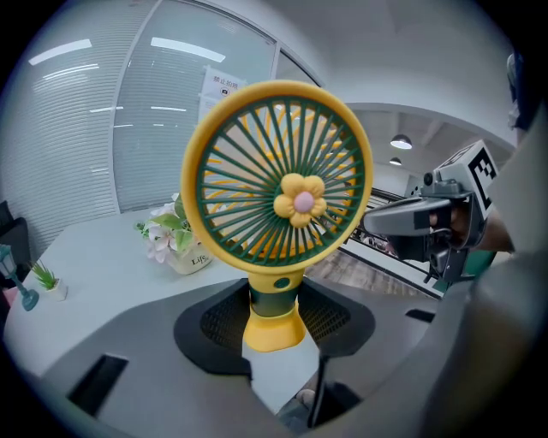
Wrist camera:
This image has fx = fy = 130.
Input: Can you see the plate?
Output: No.
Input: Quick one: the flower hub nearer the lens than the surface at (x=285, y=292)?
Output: Yes.
